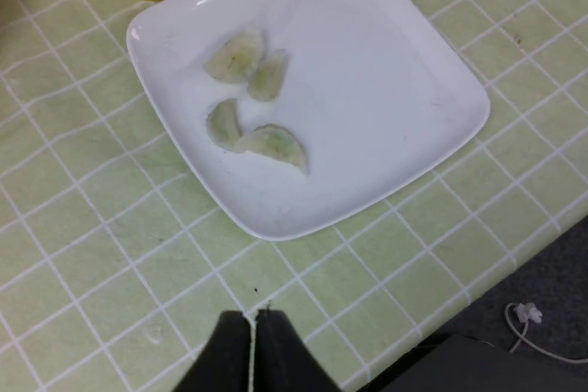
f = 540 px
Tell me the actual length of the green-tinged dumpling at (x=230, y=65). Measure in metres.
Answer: Somewhere around 0.054 metres.
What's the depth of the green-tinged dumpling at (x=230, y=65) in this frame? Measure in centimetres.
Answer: Around 43.2 centimetres.
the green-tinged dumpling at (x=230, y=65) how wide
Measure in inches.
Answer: I'd estimate 1.3 inches.
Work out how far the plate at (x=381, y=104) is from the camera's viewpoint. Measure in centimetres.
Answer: I'd say 44.7 centimetres.
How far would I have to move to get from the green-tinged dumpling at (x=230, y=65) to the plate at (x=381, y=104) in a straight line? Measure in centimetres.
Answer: About 12.9 centimetres apart.
